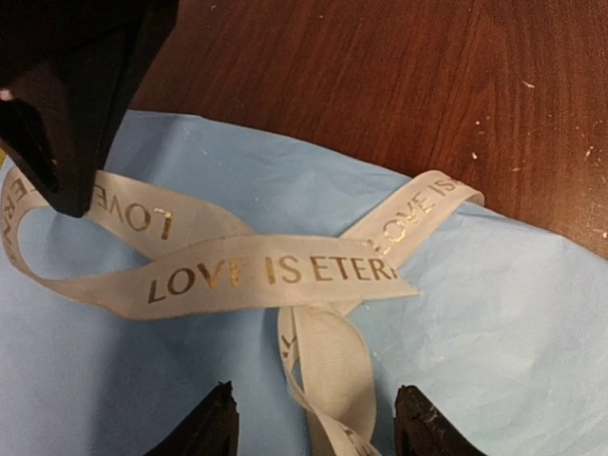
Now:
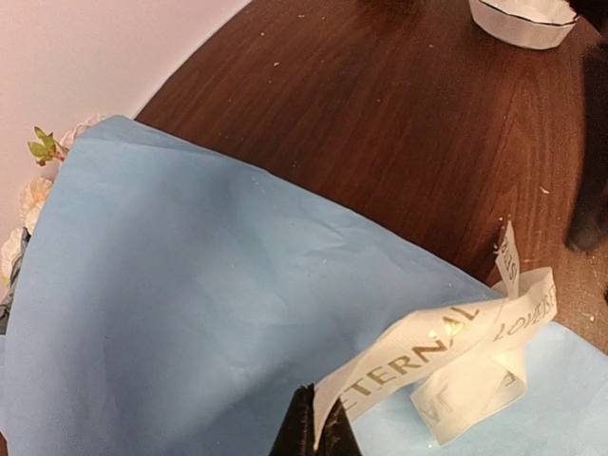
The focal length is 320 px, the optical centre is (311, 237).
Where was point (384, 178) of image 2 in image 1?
[333, 98]
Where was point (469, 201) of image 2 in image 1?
[436, 107]
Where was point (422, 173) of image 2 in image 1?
[376, 84]
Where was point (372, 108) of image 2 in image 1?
[315, 26]
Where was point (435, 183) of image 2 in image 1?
[393, 93]
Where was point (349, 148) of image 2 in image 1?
[292, 74]
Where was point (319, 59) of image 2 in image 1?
out of view
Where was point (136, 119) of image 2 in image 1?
hidden
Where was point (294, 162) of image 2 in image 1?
[237, 103]
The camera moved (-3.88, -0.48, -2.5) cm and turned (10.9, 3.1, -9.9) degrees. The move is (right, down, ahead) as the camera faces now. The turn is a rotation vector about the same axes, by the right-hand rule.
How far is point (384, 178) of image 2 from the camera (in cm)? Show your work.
In image 1: (333, 98)
Lens distortion: too large to triangulate
Depth by eye ≈ 23.3 cm
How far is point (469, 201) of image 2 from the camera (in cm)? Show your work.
In image 1: (436, 107)
Lens distortion: too large to triangulate
Depth by eye ≈ 21.0 cm
